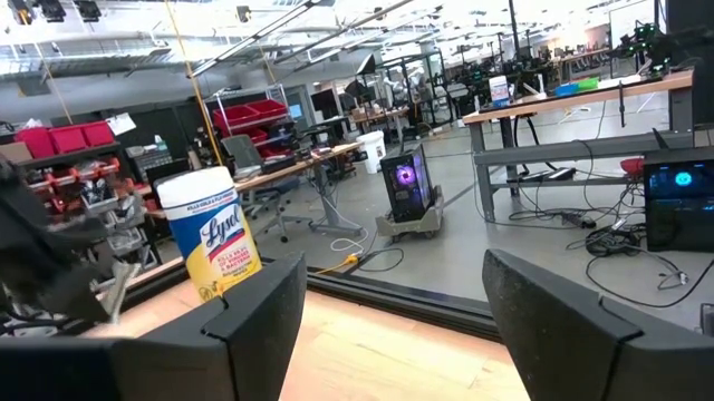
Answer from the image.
**Question:** What is the depth value of the surface at (359, 108)? No need to be exact.
**Answer:** 15 feet

**Question:** Out of the surface at (630, 248) and the surface at (435, 36), which is closer in?
**Answer:** the surface at (630, 248)

**Question:** Is the surface at (485, 231) or is the surface at (684, 270) the farther one from the camera?
**Answer:** the surface at (485, 231)

**Question:** Give the depth of the surface at (659, 292) relative to the camera. No need to be exact.
**Answer:** 5 feet

**Question:** Measure the surface at (684, 270) to the surface at (485, 231), straight line. No need to be exact.
**Answer:** 3 feet

**Question:** Distance of the surface at (359, 108) relative to the surface at (659, 292)? No need to be exact.
**Answer:** 12 feet

